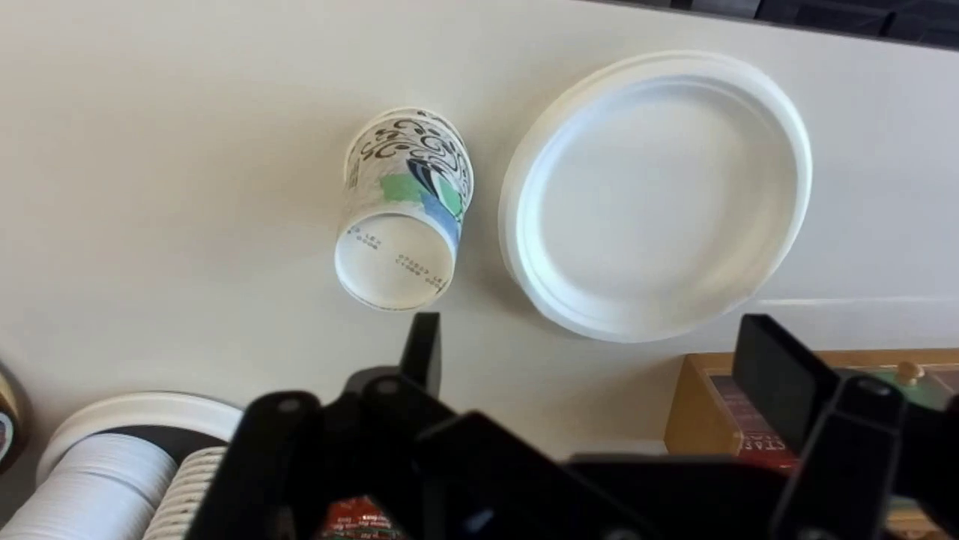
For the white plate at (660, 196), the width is 22 cm.
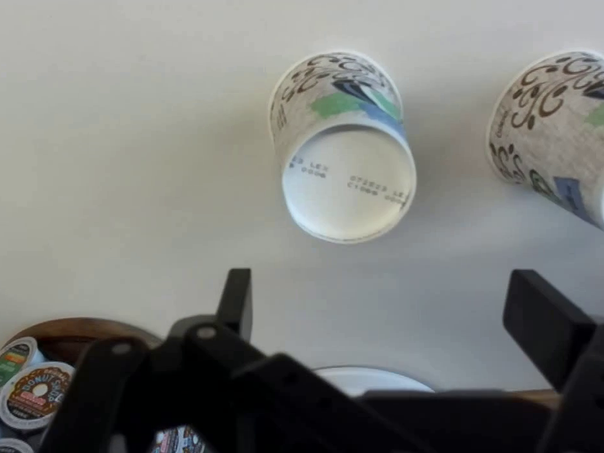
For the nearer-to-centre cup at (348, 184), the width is 6 cm.
